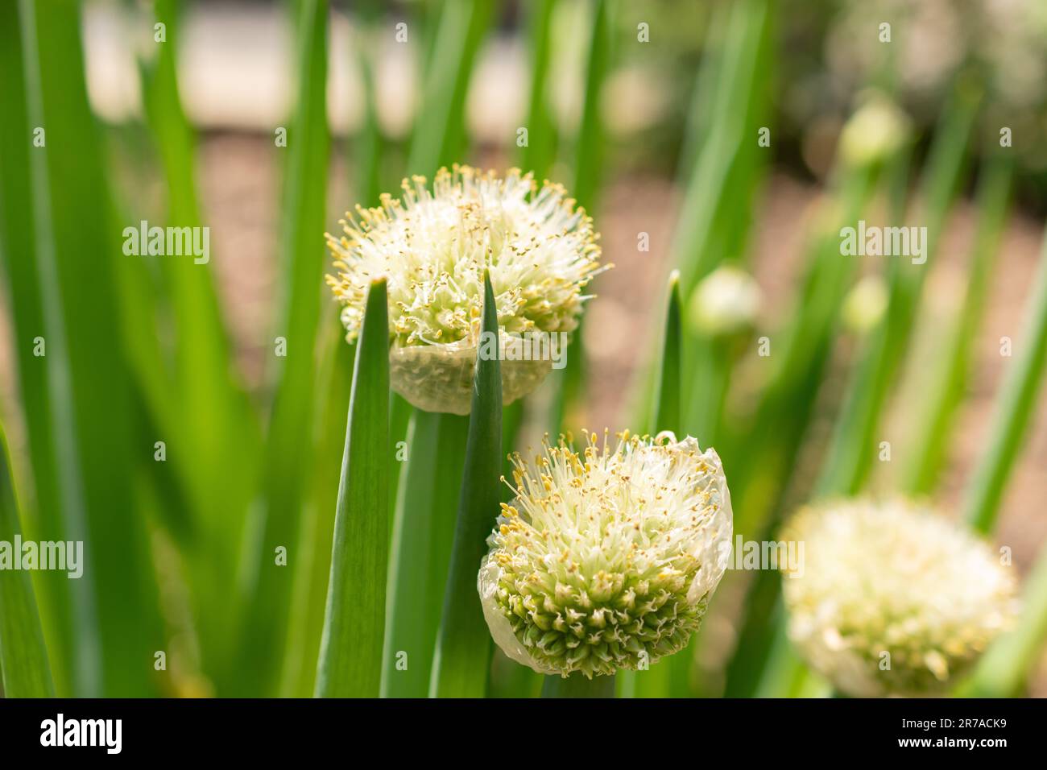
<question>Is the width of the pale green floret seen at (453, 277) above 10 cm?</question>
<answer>no</answer>
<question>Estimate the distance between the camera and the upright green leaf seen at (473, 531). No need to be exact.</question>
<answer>27 cm</answer>
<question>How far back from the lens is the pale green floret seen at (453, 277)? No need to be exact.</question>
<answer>28 cm</answer>
